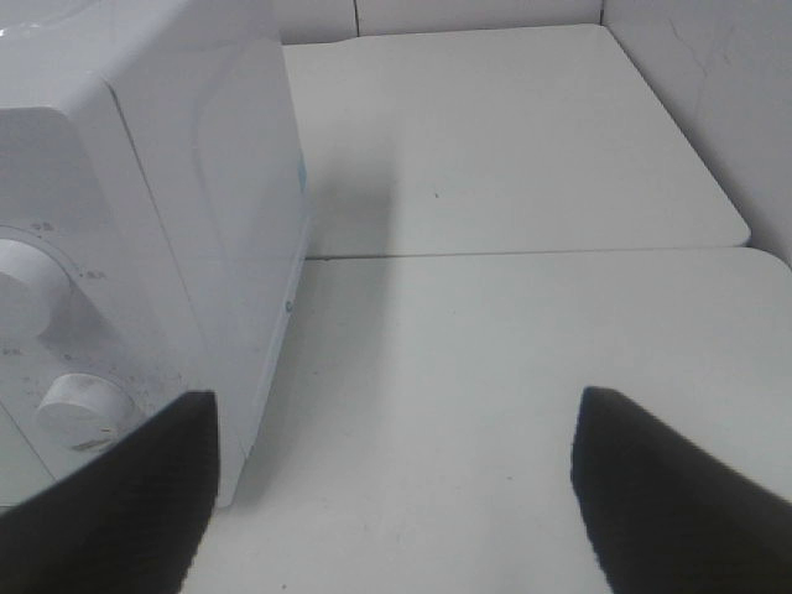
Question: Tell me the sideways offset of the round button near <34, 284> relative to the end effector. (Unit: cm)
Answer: Seen from the wrist camera, the round button near <34, 284> is offset from the fingertips by 13.0 cm left.

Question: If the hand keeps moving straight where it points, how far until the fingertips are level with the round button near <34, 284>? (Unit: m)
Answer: Along the gripper's pointing direction, the round button near <34, 284> lies ahead of the fingertips by 0.114 m.

